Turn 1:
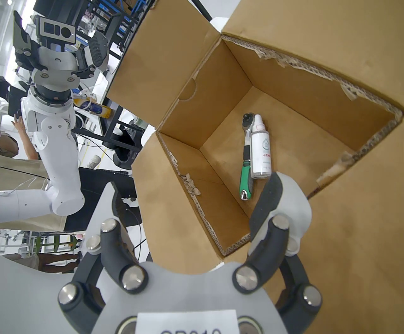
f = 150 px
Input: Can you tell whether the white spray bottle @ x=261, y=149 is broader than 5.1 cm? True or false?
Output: False
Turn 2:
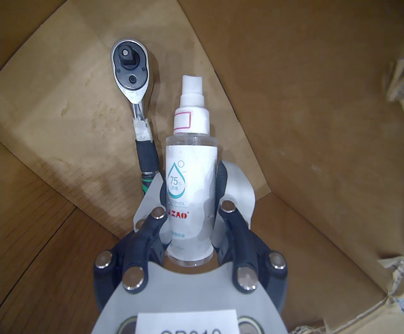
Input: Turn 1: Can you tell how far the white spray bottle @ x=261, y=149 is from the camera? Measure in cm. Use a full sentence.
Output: Measured from the camera, the white spray bottle @ x=261, y=149 is 31.5 cm away.
